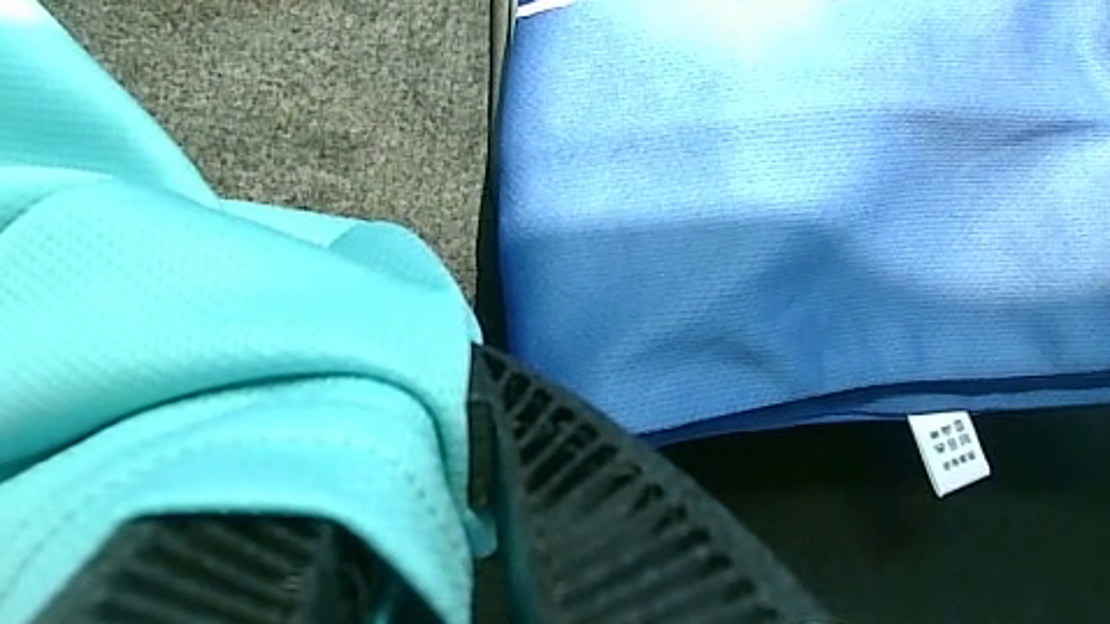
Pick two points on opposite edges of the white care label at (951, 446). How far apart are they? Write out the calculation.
True span ≈ 1.3 cm
Edge pixels: (921, 458), (976, 437)
Apparent span = √((976 - 921)² + (458 - 437)²) = 59 px
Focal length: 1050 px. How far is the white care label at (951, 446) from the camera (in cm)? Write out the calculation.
Depth = focal length · true span / apparent span = 1050 · 1.3 / 59 = 23.1 cm
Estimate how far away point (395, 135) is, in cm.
26.6
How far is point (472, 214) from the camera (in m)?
0.265
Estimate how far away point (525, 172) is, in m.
0.222
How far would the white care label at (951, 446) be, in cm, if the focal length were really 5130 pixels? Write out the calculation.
Depth = focal length · true span / apparent span = 5130 · 1.3 / 59 = 113.0 cm
